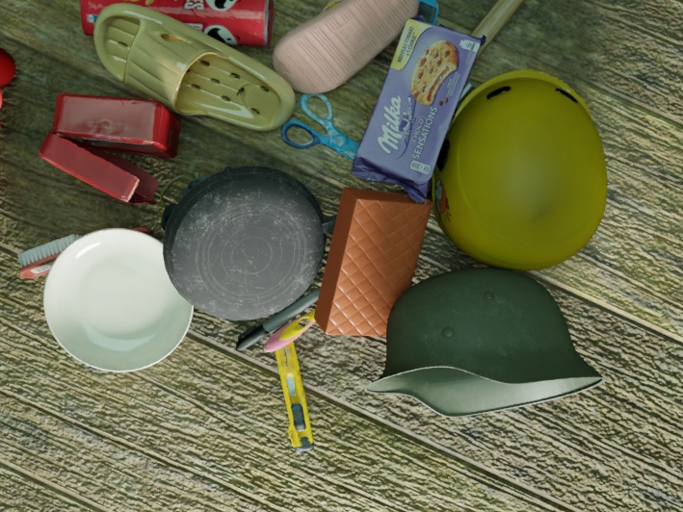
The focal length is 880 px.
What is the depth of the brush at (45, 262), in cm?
111.4
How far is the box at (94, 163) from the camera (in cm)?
105.4
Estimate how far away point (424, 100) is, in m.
1.014
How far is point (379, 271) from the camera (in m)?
1.036
